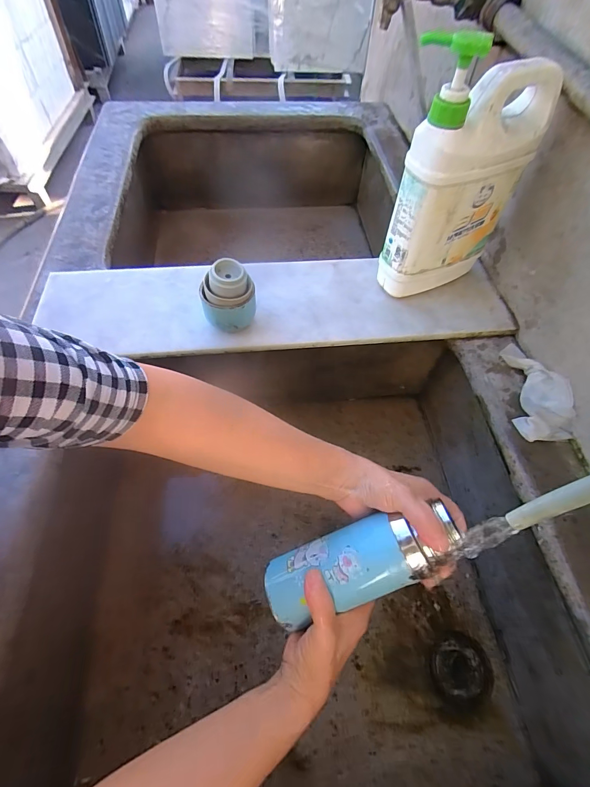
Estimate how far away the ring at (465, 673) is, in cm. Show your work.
Edge pixels: (461, 632), (461, 707)
Physical size ~ 9.6 cm
Size in pixels = 707 - 632 = 75 px
Focal length ~ 360 px
Distance from the camera = focal length * physical size / size in pixels = 360 * 9.6 / 75 = 46.1 cm
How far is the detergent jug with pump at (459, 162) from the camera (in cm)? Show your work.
Edge pixels: (479, 30), (431, 290)
Physical size ~ 29.8 cm
Size in pixels = sqrt((479 - 431)**2 + (290 - 30)**2) = 264 px
Distance from the camera = focal length * physical size / size in pixels = 360 * 29.8 / 264 = 40.6 cm
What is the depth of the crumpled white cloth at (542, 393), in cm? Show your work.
Edge pixels: (512, 343), (531, 442)
Physical size ~ 11.6 cm
Size in pixels = sqrt((531 - 512)**2 + (442 - 343)**2) = 101 px
Distance from the camera = focal length * physical size / size in pixels = 360 * 11.6 / 101 = 41.3 cm
